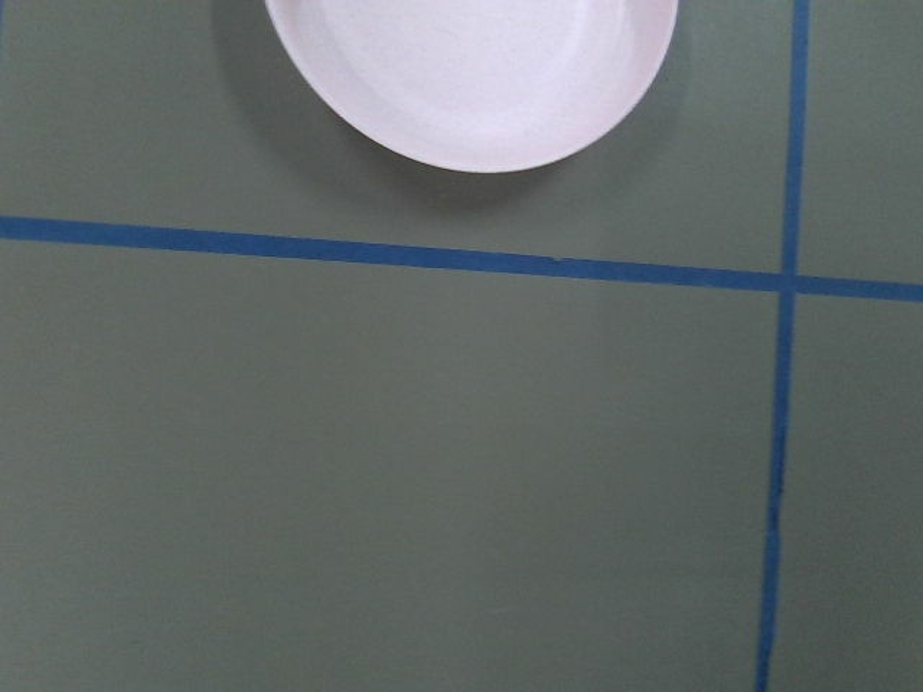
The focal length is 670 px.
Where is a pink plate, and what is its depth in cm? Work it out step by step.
Location: (466, 85)
Edge pixels: (313, 86), (648, 86)
Apparent span = 648 - 313 = 335 px
Physical span ~ 15.5 cm
Depth = focal length * physical span / apparent span = 670 * 15.5 / 335 = 31.0 cm
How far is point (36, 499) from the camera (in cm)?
29.5
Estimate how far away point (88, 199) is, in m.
0.298
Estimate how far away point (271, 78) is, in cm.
31.4
